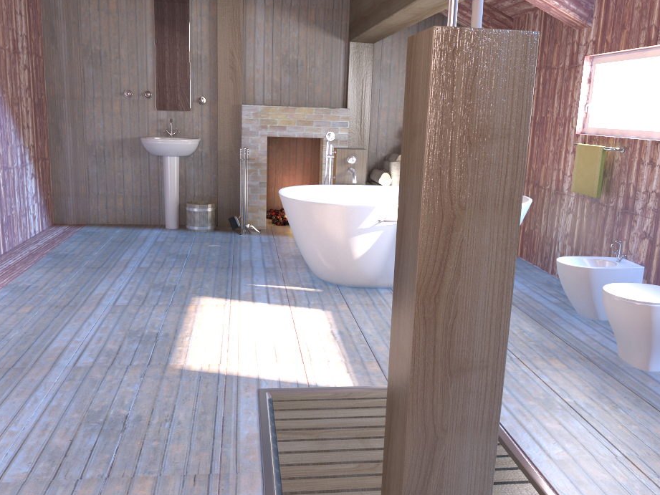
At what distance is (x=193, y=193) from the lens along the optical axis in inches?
270

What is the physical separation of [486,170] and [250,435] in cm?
153

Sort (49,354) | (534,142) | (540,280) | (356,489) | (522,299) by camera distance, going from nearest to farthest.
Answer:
(356,489)
(49,354)
(522,299)
(540,280)
(534,142)

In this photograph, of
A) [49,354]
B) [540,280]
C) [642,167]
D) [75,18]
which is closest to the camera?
[49,354]

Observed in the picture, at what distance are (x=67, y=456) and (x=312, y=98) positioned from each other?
512cm

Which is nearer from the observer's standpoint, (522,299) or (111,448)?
(111,448)

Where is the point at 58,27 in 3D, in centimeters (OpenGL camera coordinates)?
(-271, 219, -634)

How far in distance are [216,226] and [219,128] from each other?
1047mm

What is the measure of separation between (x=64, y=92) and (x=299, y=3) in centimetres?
256

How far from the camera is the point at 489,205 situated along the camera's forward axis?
61.9 inches

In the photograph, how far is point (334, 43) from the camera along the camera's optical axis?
672 centimetres

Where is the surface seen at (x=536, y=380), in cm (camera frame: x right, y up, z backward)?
(103, -66, -316)

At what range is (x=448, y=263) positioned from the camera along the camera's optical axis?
159 centimetres

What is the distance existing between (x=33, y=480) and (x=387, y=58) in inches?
224

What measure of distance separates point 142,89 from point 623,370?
5.26 meters

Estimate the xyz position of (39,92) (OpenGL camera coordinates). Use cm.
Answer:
(-285, 152, -623)

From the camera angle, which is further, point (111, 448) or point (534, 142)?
point (534, 142)

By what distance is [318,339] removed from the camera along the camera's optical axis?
11.9 feet

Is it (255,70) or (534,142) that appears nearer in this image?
(534,142)

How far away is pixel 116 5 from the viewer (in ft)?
20.9

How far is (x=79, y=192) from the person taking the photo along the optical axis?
6701mm

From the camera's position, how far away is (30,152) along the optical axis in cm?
600

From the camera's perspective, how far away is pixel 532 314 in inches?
166
